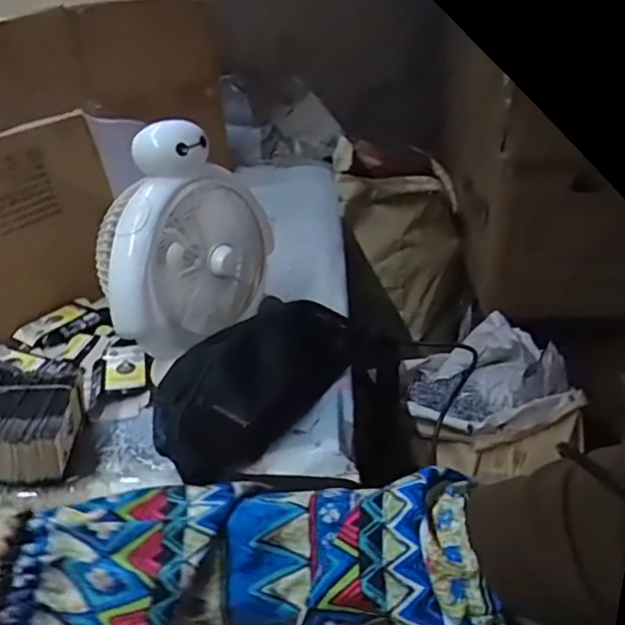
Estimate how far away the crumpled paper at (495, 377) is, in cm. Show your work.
Edge pixels: (412, 415), (555, 347)
True span ≈ 25.8 cm
Apparent span = √((555 - 412)² + (415 - 347)²) = 158 px
Focal length ≈ 610 px
Depth = focal length × true span / apparent span = 610 × 25.8 / 158 = 99.6 cm
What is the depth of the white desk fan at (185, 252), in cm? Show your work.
Edge pixels: (130, 146), (254, 311)
True span ≈ 24.7 cm
Apparent span = √((254 - 130)² + (311 - 146)²) = 206 px
Depth = focal length × true span / apparent span = 610 × 24.7 / 206 = 73.1 cm
